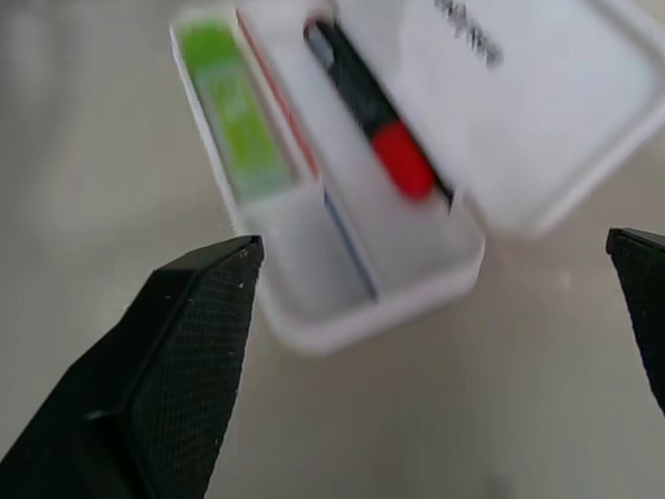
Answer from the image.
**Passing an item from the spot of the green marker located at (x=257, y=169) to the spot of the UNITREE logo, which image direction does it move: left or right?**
right

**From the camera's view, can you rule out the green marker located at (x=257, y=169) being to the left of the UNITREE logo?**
no

